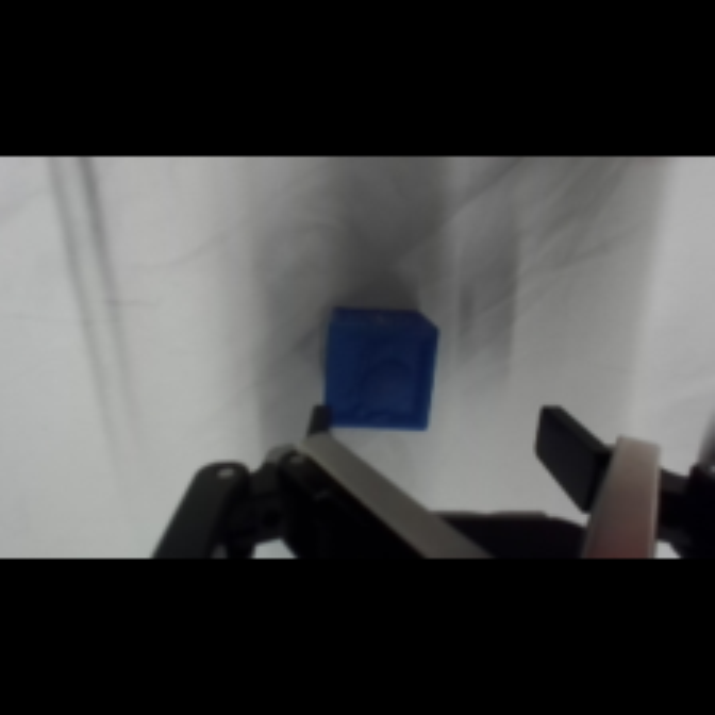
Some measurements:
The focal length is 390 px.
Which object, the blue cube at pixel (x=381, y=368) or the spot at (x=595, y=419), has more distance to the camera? The spot at (x=595, y=419)
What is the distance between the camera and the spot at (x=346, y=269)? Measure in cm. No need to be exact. About 23 centimeters
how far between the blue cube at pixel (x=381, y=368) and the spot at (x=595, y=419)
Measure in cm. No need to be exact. About 17 centimeters
